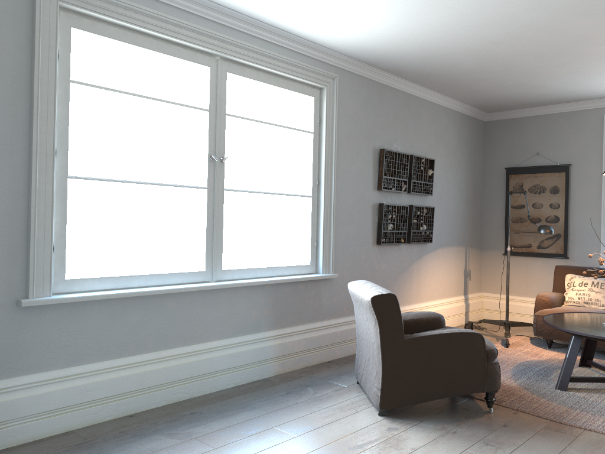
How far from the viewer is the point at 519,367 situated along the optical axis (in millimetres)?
4469

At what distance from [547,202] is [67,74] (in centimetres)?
558

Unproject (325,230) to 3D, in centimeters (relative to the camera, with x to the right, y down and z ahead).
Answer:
(21, 6, 465)

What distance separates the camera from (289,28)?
4.08 m

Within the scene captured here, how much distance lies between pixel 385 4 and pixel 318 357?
288cm

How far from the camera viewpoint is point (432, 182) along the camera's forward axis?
591 cm

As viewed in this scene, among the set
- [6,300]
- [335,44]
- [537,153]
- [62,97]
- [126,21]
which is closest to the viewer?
[6,300]

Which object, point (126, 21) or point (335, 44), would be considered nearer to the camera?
point (126, 21)

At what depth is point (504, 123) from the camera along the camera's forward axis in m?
6.86

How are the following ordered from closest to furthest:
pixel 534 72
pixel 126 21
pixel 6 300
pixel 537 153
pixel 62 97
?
1. pixel 6 300
2. pixel 62 97
3. pixel 126 21
4. pixel 534 72
5. pixel 537 153

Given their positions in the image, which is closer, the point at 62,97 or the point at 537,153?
the point at 62,97

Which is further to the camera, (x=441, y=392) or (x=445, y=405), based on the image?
(x=445, y=405)

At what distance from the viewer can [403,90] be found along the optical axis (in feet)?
18.2

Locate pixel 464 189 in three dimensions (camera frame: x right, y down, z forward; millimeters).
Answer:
(2045, -432, 6631)

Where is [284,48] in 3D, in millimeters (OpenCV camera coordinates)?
(-147, -1422, 4263)

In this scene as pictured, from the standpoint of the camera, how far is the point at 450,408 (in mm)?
3518

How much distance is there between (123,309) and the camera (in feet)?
10.7

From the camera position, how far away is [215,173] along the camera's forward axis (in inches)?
150

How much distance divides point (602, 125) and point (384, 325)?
14.5 feet

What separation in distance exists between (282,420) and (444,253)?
12.0 ft

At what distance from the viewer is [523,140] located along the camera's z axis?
669cm

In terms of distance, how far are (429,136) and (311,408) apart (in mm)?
3619

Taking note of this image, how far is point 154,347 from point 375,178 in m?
2.77
